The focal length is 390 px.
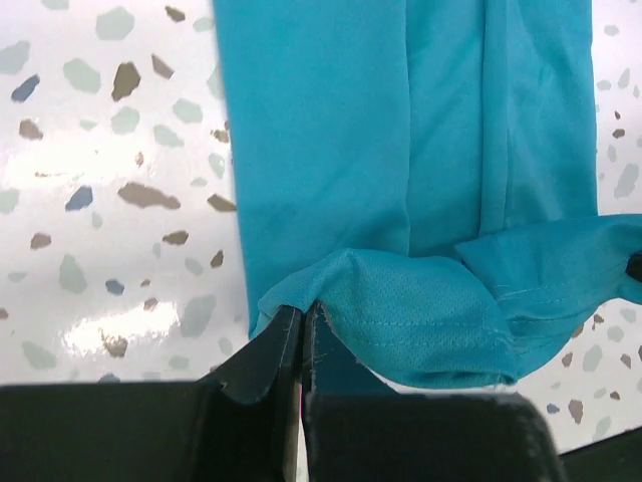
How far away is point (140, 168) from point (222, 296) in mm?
82

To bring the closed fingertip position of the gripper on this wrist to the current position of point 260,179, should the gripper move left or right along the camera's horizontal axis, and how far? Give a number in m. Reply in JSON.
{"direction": "left", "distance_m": 0.029}

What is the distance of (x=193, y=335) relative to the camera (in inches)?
8.73

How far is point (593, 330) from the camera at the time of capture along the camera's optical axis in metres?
0.284

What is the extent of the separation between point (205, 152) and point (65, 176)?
7.1cm

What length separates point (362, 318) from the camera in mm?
147

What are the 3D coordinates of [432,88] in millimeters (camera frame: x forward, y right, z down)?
(231, 63, -92)

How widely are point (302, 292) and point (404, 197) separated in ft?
0.377

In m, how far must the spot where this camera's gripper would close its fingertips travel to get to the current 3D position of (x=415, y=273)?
0.047

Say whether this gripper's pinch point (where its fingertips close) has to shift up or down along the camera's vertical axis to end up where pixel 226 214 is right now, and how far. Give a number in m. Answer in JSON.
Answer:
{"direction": "up", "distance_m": 0.041}

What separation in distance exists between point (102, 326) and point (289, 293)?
0.133 metres

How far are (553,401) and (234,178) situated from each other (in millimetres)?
272

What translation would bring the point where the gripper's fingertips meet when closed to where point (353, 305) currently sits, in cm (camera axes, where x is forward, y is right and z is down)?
(0.0, 1.8, -0.1)

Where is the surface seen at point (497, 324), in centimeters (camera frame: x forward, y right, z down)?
(16.0, 7.0, 3.3)

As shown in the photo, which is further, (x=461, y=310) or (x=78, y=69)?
(x=78, y=69)

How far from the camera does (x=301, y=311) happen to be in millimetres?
127

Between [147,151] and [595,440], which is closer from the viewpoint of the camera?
[147,151]

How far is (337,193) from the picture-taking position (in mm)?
221

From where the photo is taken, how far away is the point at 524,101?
24.4 cm

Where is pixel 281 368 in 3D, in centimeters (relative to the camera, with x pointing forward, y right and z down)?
(8.3, -1.0, 2.6)

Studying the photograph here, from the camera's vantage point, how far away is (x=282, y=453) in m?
0.068

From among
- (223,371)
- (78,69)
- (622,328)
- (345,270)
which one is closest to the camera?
(223,371)

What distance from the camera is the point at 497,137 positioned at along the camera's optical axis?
0.238m

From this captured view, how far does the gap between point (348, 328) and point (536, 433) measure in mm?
116

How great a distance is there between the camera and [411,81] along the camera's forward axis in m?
0.227

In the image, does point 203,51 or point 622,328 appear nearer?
point 203,51

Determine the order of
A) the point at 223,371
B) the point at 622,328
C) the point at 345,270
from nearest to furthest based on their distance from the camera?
the point at 223,371
the point at 345,270
the point at 622,328
